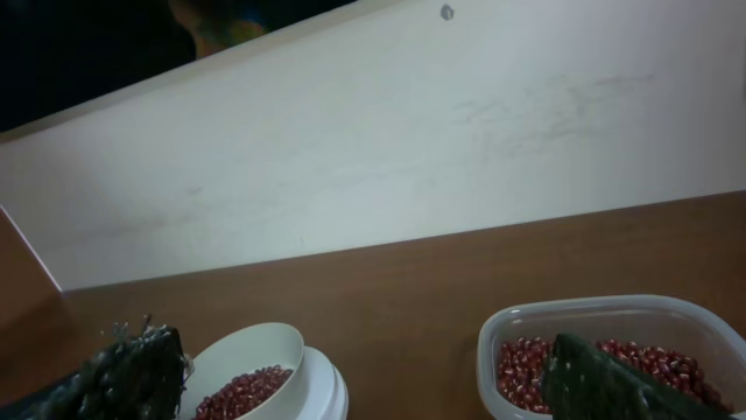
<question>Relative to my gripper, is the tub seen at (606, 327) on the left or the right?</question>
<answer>The answer is right.</answer>
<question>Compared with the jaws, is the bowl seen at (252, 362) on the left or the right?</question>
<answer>That's left.</answer>
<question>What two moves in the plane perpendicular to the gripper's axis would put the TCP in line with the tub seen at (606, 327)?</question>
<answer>You'd move 7.3 inches right and 5.3 inches down.</answer>
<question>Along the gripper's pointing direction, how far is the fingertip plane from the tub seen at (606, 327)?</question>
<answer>About 6.3 inches along the axis.</answer>
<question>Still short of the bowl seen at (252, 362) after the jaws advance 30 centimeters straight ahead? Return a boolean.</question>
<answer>False</answer>
